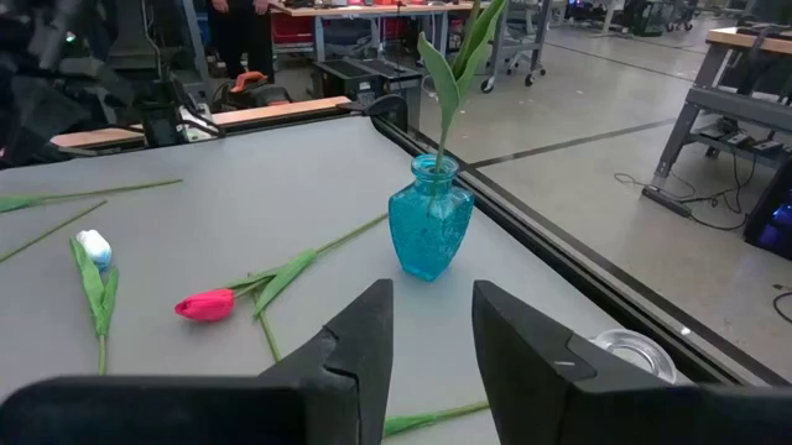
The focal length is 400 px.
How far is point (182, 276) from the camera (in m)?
0.423
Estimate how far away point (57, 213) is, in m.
0.508
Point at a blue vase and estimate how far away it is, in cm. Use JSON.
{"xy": [430, 208], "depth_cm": 38.0}
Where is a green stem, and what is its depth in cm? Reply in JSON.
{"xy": [6, 255], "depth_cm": 43.9}
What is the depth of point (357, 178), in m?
0.611
